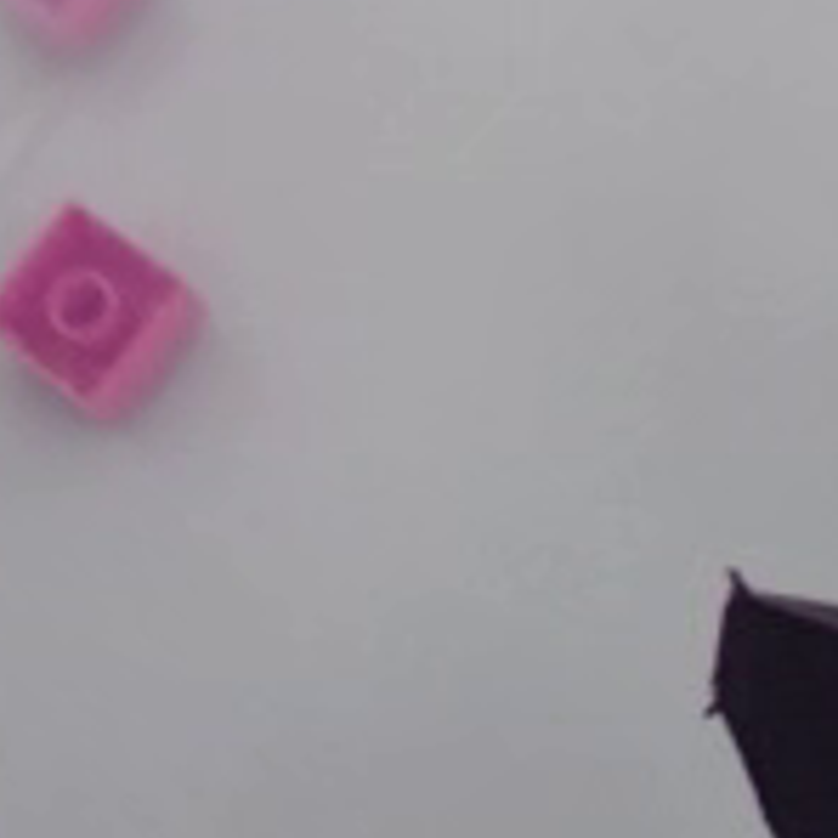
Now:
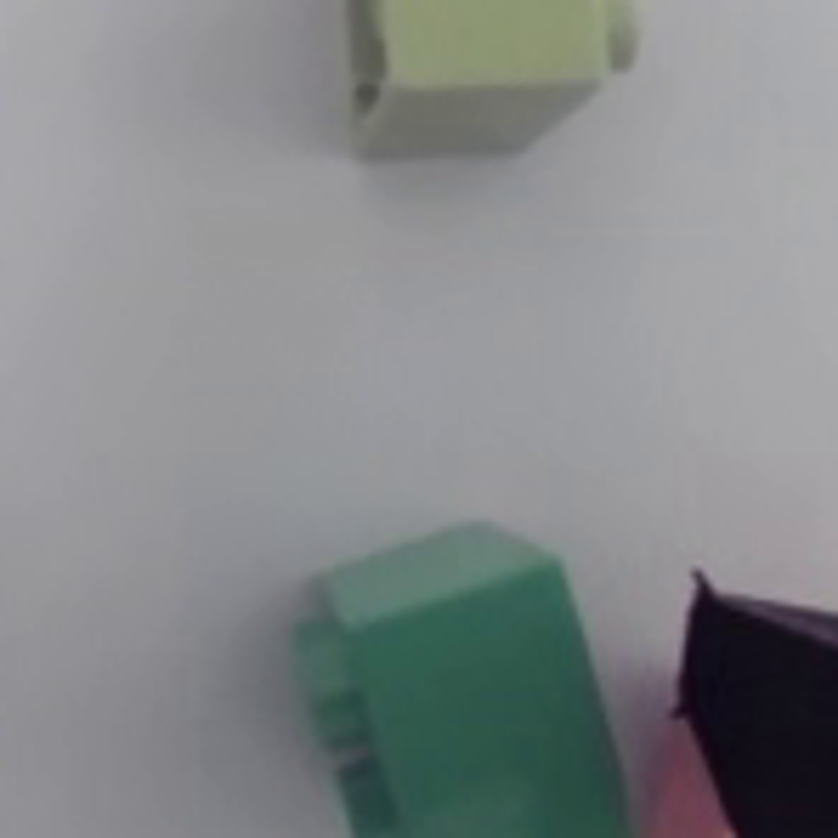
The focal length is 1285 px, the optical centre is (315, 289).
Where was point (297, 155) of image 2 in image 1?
out of view
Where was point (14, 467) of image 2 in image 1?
out of view
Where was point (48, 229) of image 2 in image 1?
out of view
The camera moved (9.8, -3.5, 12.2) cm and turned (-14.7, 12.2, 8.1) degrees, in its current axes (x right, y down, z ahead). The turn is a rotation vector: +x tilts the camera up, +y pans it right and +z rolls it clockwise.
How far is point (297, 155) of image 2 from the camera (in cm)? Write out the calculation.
In image 1: out of view, so can't triangulate
Estimated depth ≈ 13.5 cm
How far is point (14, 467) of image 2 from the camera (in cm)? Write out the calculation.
In image 1: out of view, so can't triangulate
Estimated depth ≈ 13.1 cm
